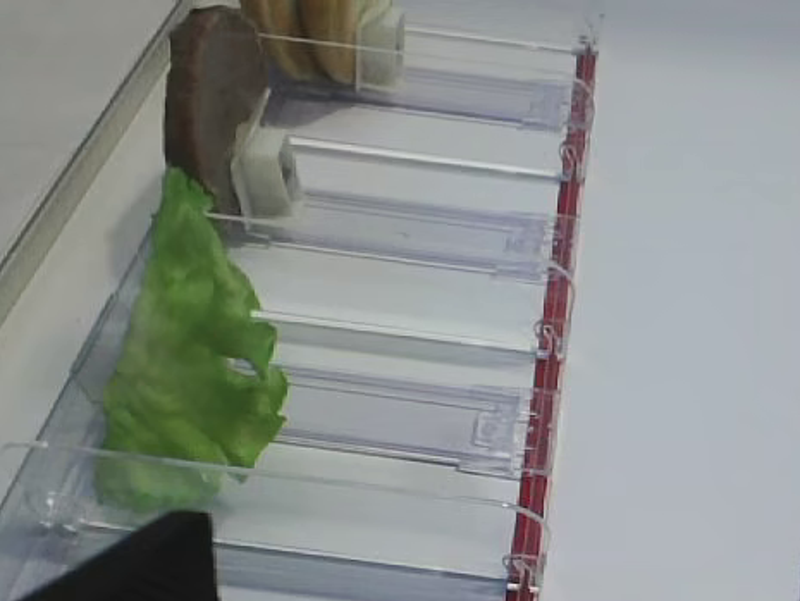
1. How far are the gripper fingertips from the red strip at (544, 433) (centimeters)?
21.5 cm
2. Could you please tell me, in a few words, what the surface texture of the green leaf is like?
Crinkled, with ruffled edges
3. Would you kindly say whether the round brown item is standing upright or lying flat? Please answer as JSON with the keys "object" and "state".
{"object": "round brown item", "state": "upright"}
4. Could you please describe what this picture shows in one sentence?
A clear plastic divided rack with a red strip along its front sits on a white surface, holding a green lettuce leaf, a round brown patty-like item and some tan bread-like pieces at its back end.
